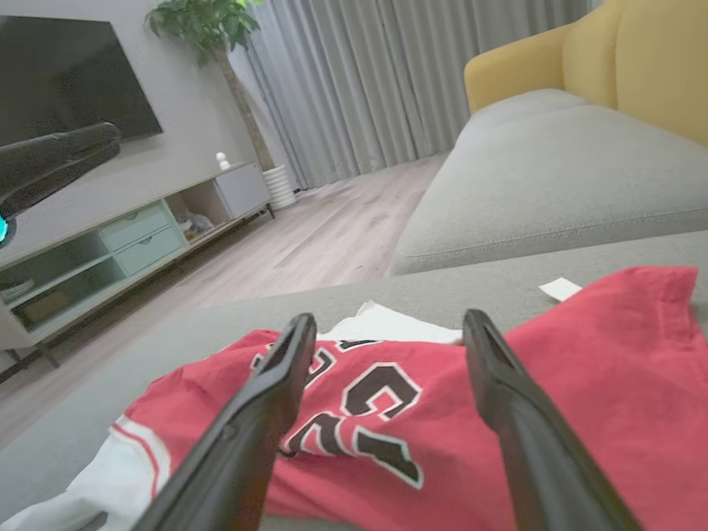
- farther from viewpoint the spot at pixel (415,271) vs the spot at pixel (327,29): the spot at pixel (327,29)
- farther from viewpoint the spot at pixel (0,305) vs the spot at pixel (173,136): the spot at pixel (173,136)
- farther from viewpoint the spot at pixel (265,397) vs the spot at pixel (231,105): the spot at pixel (231,105)
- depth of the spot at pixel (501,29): 300cm
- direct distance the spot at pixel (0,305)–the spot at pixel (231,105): 250cm
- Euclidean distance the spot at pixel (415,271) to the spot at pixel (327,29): 360cm
